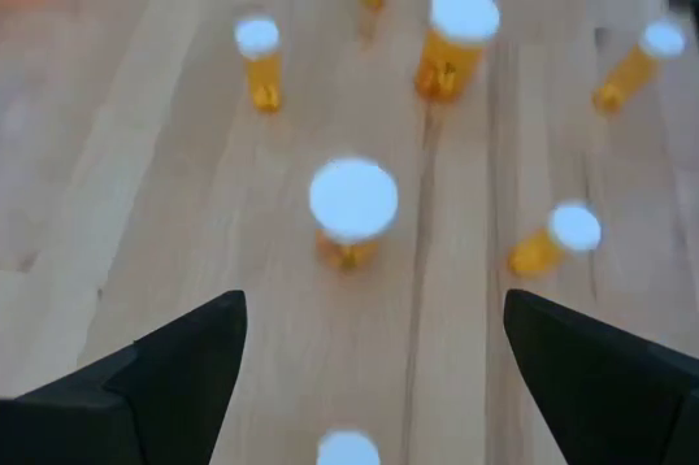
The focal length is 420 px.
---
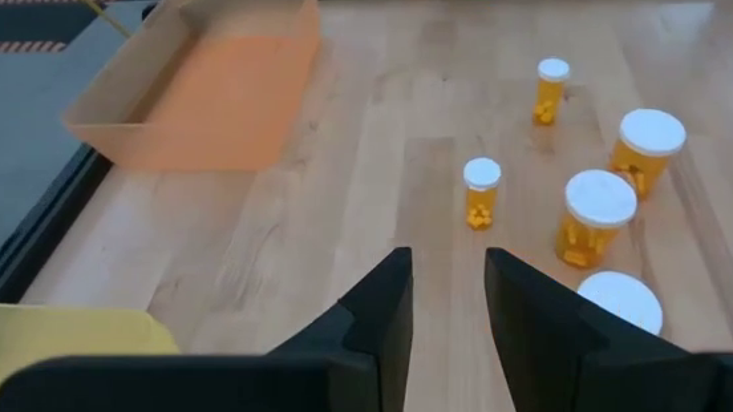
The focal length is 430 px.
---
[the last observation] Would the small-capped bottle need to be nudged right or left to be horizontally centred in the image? Left
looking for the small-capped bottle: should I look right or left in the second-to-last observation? Right
